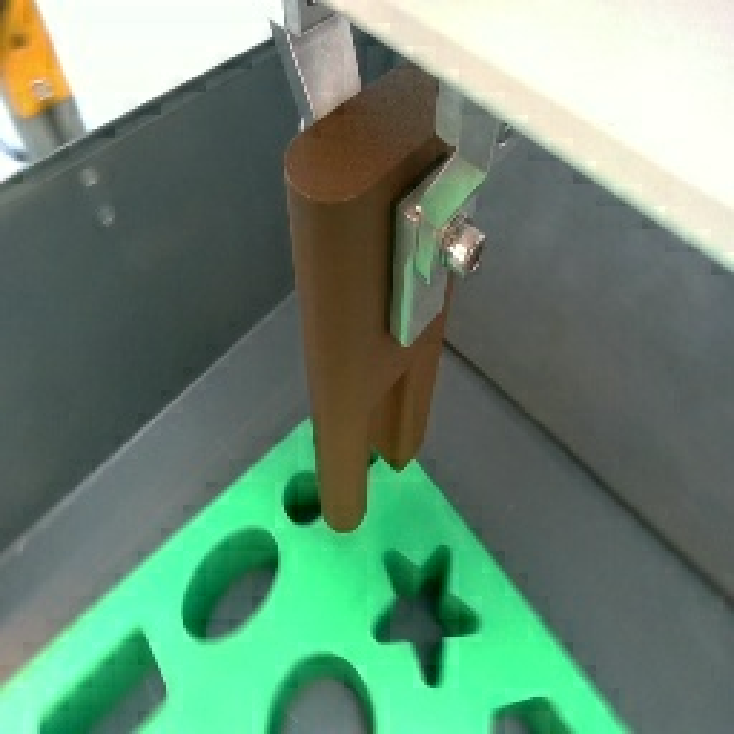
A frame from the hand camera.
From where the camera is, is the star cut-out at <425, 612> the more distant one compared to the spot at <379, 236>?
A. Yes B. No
A
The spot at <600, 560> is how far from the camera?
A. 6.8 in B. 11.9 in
B
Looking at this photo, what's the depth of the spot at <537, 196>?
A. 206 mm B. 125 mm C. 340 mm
C
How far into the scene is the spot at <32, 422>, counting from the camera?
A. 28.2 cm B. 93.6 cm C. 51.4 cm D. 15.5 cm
A
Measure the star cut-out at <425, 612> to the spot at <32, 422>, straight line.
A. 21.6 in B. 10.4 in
B
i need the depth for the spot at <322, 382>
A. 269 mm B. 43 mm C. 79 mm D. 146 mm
D
